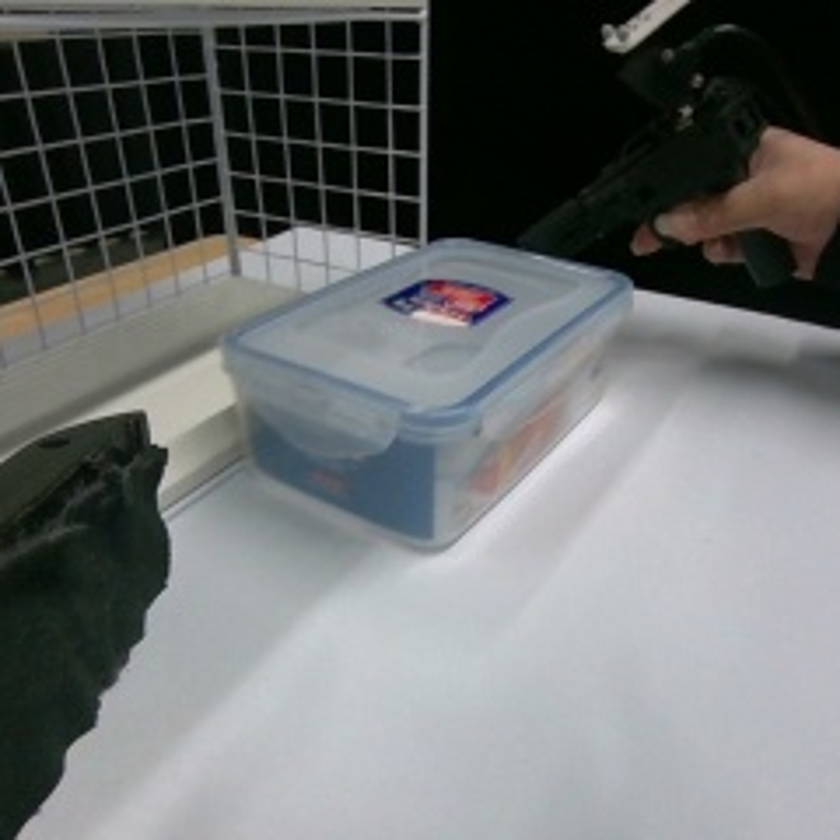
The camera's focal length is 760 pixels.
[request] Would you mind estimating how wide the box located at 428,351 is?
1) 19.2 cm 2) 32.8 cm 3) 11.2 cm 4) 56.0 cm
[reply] 1) 19.2 cm
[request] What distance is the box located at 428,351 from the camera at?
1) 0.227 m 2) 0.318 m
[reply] 2) 0.318 m
